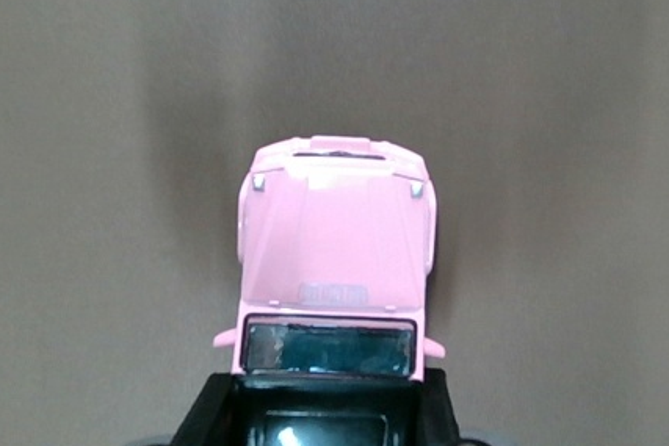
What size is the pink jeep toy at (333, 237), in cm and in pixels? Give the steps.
Physical span ≈ 5.8 cm
Endpoints: (328, 373), (337, 138)
Apparent span = √((337 − 328)² + (373 − 138)²) = 235 px
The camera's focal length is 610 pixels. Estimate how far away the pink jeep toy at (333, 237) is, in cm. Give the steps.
Depth = focal length × physical span / apparent span = 610 × 5.8 / 235 = 15.1 cm
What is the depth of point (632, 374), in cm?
18.9
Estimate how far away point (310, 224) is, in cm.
14.6
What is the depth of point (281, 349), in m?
0.140
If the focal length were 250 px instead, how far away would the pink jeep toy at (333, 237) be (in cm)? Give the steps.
Depth = focal length × physical span / apparent span = 250 × 5.8 / 235 = 6.2 cm
